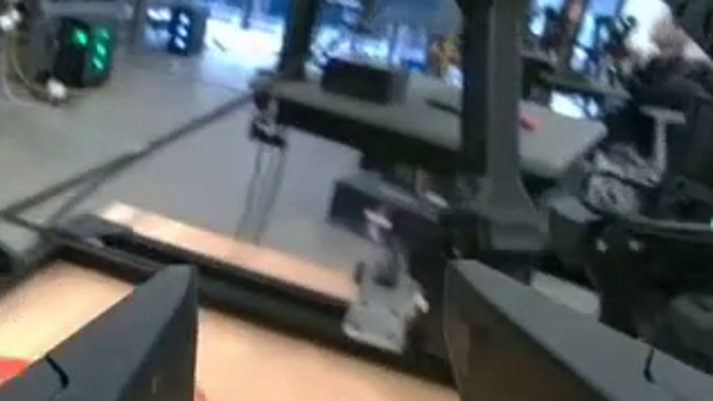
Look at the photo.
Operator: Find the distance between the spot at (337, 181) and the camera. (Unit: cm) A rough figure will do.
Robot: around 383 centimetres
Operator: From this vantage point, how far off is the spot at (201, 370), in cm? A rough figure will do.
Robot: around 57 centimetres
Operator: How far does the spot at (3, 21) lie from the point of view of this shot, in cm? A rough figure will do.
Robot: around 411 centimetres
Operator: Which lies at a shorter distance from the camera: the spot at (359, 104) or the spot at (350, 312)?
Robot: the spot at (350, 312)
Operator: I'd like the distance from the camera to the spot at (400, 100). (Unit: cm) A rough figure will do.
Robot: around 112 centimetres
